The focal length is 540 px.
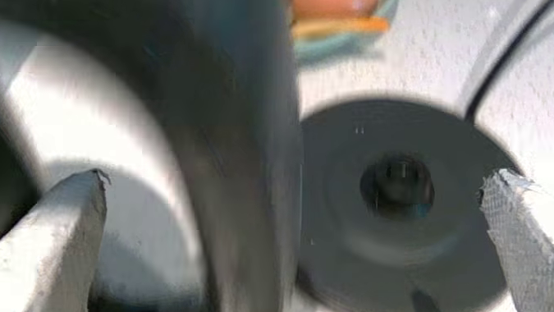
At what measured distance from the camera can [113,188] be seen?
11.89 inches

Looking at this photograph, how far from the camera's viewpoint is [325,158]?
0.961 feet

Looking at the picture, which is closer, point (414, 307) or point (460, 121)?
point (414, 307)

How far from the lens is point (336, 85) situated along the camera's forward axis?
35.8 centimetres

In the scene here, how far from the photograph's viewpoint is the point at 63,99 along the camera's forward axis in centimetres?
34.2

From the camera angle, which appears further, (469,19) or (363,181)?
(469,19)

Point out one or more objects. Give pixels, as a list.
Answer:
- electric kettle (180, 79)

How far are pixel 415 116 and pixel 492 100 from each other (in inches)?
2.87

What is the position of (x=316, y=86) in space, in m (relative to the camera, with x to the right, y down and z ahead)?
(0.025, -0.044, 0.357)

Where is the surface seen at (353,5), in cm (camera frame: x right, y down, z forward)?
(4.9, -9.7, 36.4)

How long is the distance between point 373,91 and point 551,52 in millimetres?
141

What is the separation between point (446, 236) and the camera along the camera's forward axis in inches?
10.33

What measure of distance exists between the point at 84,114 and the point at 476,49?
0.894ft

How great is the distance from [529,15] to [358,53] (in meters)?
0.139

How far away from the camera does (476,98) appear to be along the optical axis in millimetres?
357

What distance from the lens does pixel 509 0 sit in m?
0.434

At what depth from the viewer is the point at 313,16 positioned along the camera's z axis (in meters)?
0.358

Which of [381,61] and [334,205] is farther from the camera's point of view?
[381,61]
